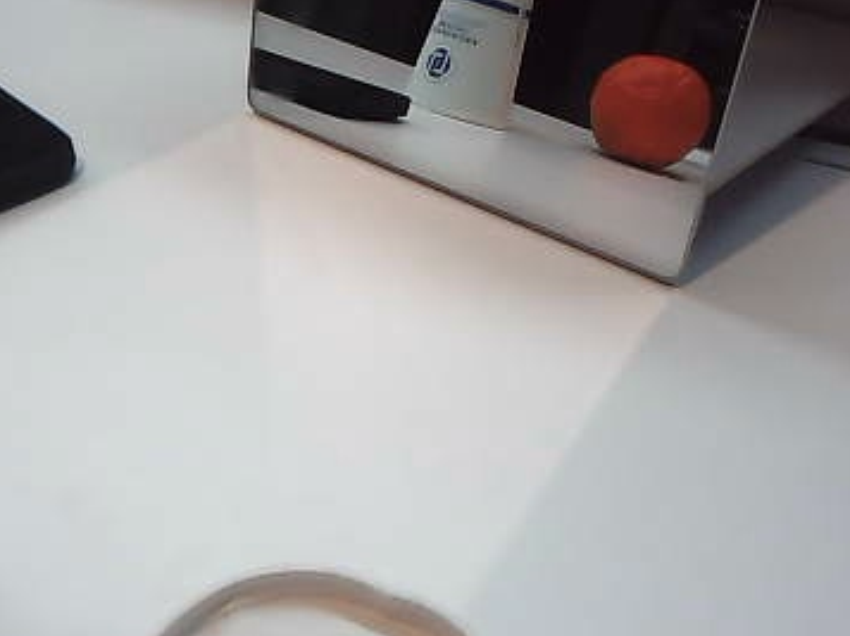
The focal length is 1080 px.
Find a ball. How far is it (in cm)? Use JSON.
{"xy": [651, 103], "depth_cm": 33.3}
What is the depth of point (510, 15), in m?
0.359
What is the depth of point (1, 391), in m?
0.316
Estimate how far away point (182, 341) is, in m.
0.330
